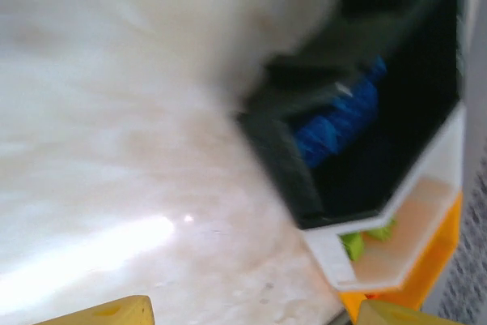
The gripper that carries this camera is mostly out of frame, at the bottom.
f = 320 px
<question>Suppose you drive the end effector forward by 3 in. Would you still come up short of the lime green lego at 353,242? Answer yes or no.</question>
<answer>yes</answer>
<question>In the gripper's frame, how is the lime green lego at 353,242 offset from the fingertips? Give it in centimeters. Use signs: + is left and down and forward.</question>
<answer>-9.9, 11.2, 20.2</answer>
